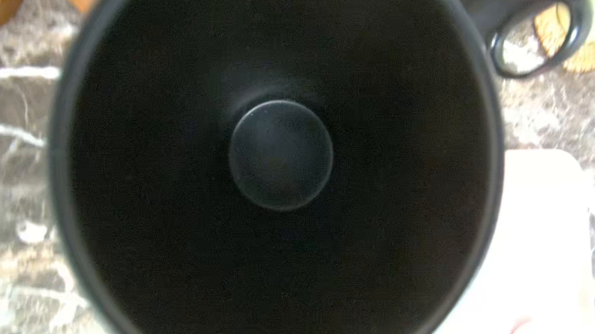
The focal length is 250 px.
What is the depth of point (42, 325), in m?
0.167
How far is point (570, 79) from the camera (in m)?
0.263
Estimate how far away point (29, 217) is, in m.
0.169
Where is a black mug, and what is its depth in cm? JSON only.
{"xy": [278, 143], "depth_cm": 14.2}
